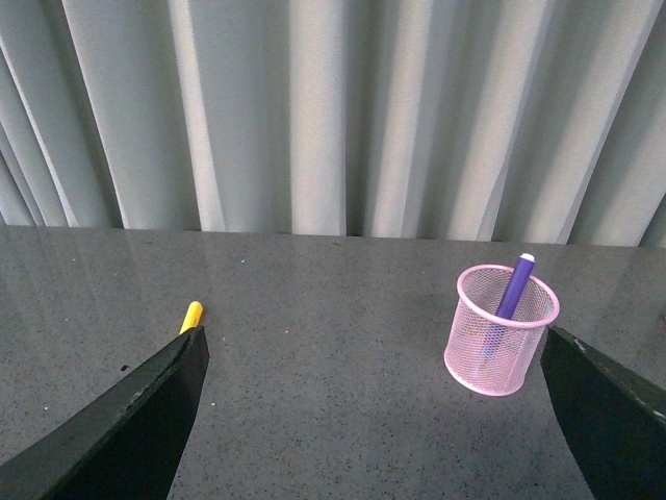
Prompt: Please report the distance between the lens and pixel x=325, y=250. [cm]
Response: It's 63.1 centimetres away.

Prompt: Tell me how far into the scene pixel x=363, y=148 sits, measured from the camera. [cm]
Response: Pixel x=363, y=148 sits about 63.9 centimetres away.

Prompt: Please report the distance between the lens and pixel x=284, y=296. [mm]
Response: The camera is 527 millimetres from pixel x=284, y=296.

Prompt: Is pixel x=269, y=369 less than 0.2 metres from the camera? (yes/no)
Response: No.

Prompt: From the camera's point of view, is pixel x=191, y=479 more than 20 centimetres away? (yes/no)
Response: Yes.

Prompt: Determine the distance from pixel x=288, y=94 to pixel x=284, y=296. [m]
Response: roughly 0.278 metres

